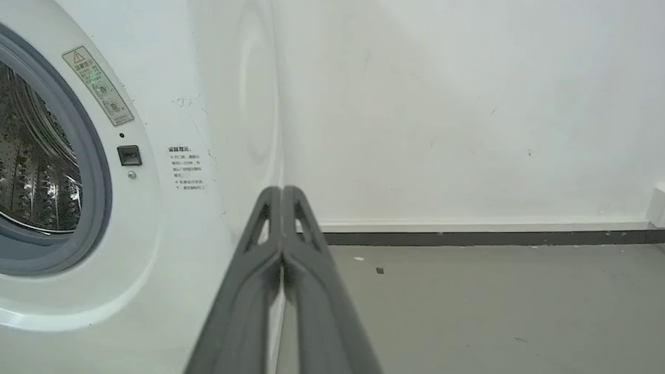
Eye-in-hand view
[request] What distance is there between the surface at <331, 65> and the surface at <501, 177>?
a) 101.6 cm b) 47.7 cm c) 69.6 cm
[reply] b) 47.7 cm
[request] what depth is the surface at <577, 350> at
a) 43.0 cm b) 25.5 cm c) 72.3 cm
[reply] c) 72.3 cm
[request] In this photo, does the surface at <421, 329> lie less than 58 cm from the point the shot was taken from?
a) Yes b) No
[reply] b) No
